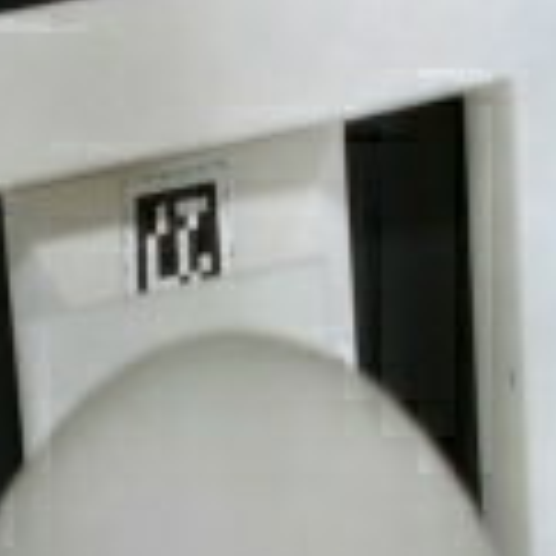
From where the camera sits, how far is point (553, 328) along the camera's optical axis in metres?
0.164

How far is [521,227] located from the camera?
163 millimetres

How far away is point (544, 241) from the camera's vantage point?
0.536 feet

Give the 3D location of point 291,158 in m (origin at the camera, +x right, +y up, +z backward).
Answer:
(0.003, 0.015, -0.169)

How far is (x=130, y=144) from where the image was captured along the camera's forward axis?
6.03 inches

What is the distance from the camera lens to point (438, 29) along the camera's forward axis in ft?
0.523

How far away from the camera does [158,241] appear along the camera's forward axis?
0.167 meters

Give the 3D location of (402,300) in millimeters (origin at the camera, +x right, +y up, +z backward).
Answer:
(32, -3, -191)

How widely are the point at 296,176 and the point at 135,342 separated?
0.142 ft

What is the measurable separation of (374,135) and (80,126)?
7.6 cm

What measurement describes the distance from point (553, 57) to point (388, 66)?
0.035 meters

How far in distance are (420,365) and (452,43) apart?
5.2 cm

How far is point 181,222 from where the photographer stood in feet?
0.549

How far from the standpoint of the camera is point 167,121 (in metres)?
0.154

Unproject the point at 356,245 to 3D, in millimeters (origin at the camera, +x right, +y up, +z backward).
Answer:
(20, 5, -190)

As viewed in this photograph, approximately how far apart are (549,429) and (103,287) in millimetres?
101

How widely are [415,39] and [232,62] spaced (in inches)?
1.53

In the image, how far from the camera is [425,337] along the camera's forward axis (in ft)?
0.630
